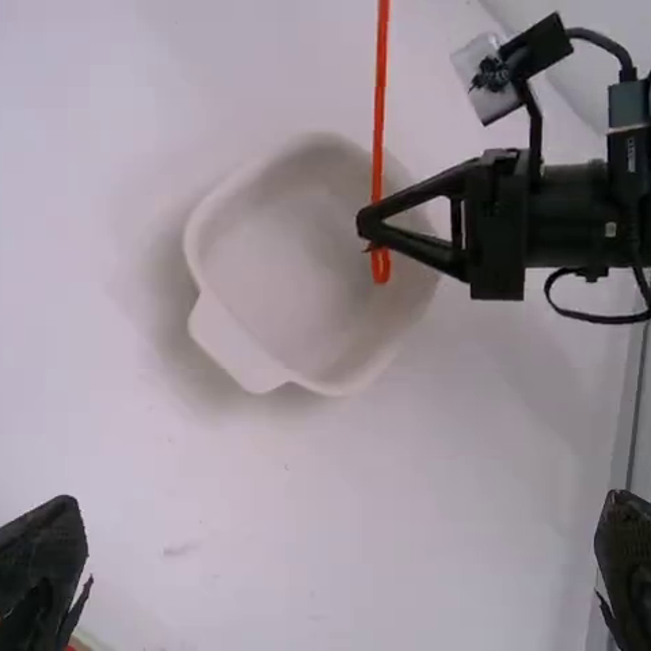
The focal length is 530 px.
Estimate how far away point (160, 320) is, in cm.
30.0
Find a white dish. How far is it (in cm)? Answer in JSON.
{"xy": [275, 290], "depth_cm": 34.9}
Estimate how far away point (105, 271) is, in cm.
29.4
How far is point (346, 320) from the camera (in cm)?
37.2
